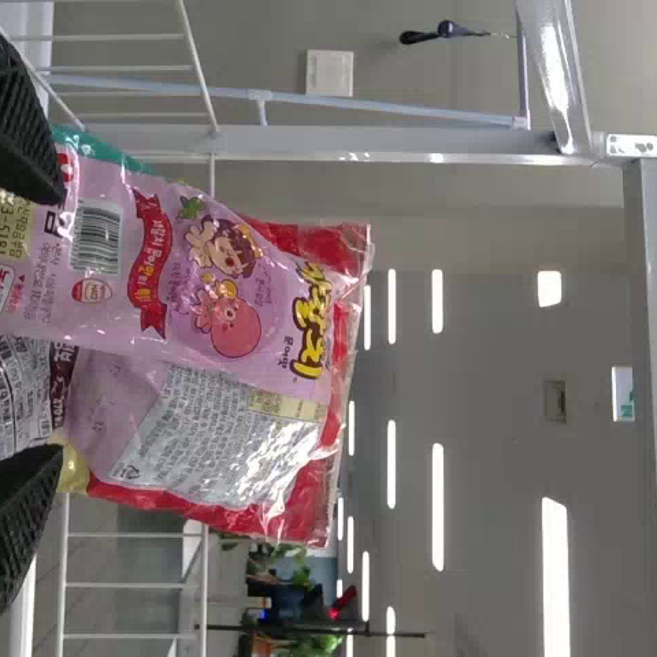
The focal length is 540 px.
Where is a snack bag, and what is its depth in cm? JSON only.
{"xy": [141, 274], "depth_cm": 20.3}
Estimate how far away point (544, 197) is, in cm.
131.5
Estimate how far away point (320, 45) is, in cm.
137.3
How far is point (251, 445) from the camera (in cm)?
23.3
